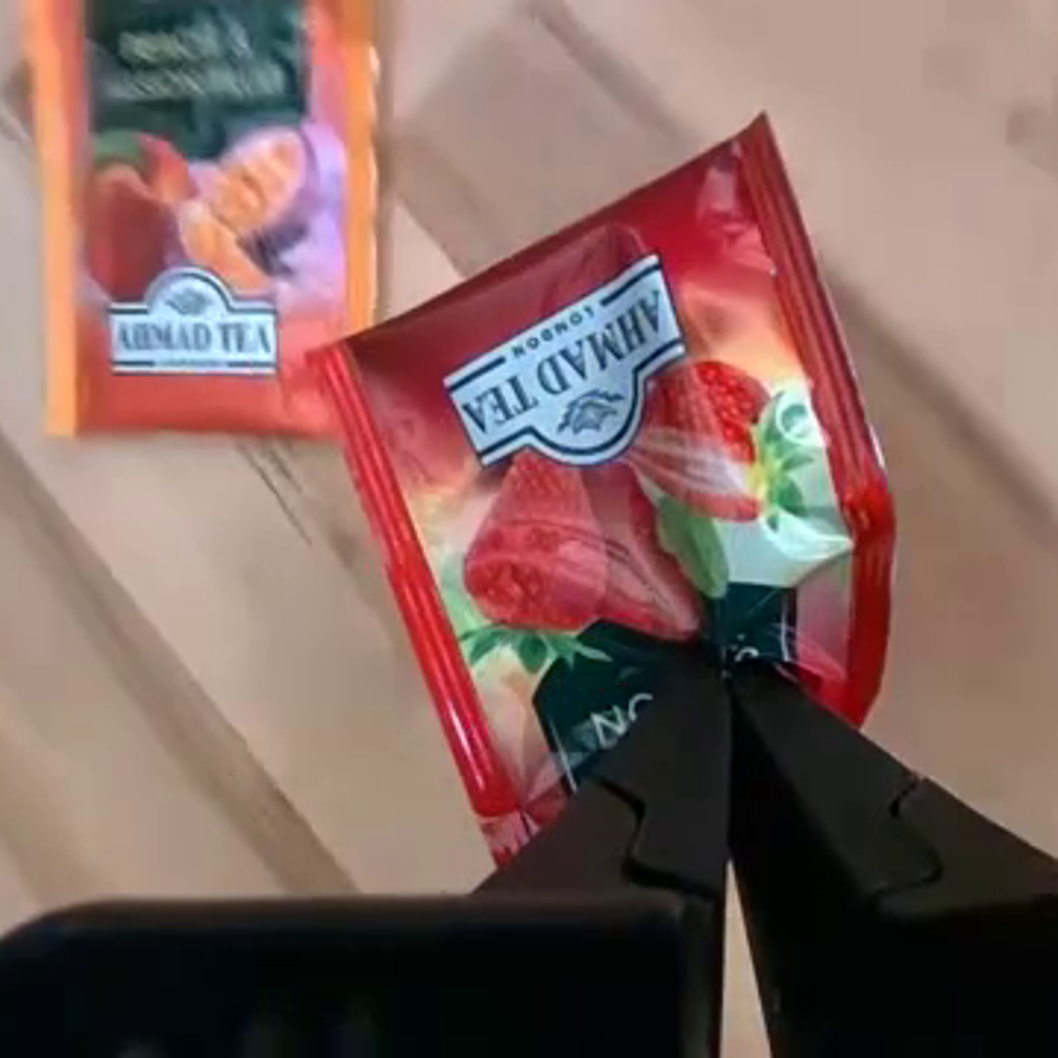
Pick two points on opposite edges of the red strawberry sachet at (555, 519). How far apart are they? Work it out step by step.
Real size ≈ 5.8 cm
Opposite edges: (390, 581), (861, 406)
Apparent size = √((861 - 390)² + (581 - 406)²) = 502 px
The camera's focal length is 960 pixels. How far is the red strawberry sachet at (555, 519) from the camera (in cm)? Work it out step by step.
Depth = focal length · real size / apparent size = 960 · 5.8 / 502 = 11.1 cm
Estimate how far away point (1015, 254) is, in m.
0.129
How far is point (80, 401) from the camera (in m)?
0.171
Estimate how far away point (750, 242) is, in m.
0.099
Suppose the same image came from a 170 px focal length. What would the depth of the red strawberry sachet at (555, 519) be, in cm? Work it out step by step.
Depth = focal length · real size / apparent size = 170 · 5.8 / 502 = 2.0 cm
